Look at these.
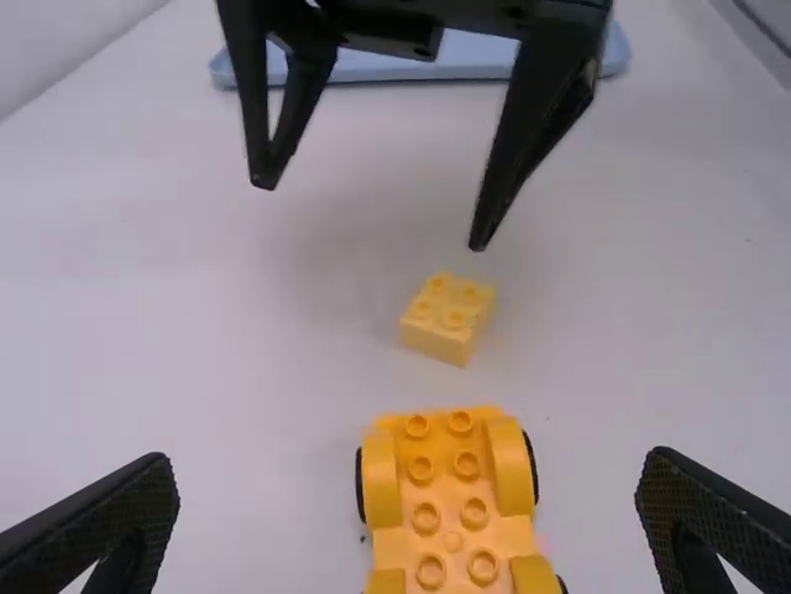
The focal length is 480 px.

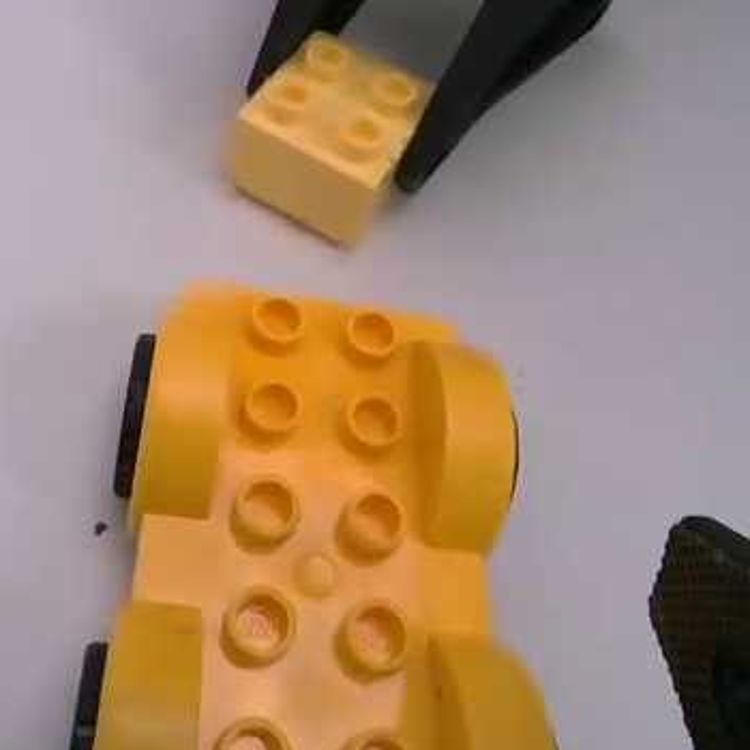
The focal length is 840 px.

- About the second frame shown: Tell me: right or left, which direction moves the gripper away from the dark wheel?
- right
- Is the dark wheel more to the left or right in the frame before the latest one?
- right
